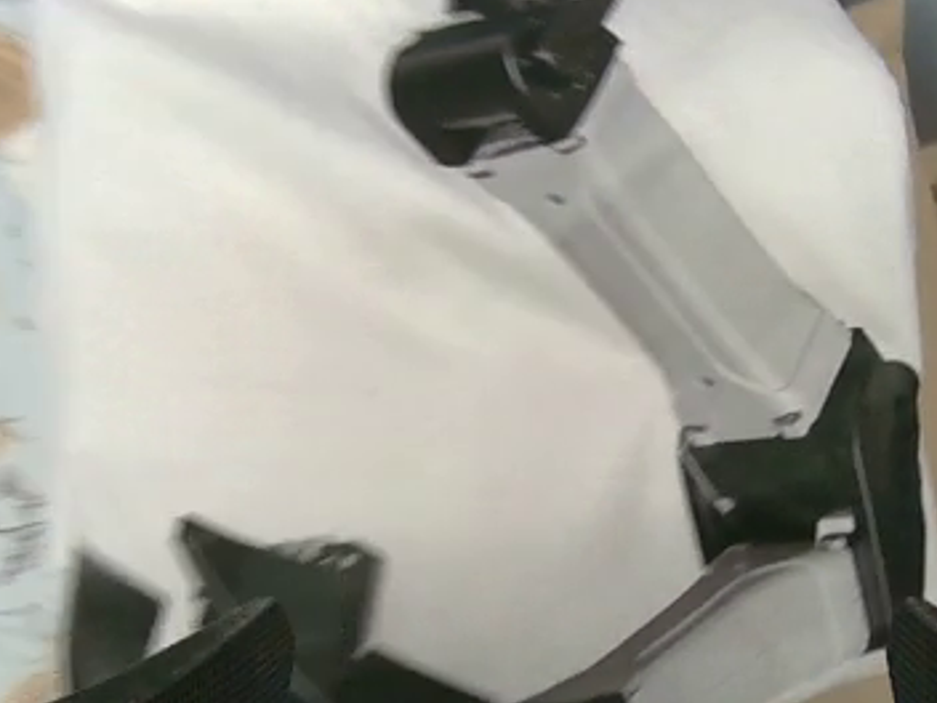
Relative to the jaws, the side-to-side position of the white cloth at [315, 339] is 65 millimeters to the left.
The distance from the camera to the white cloth at [315, 339] is 243 millimeters.
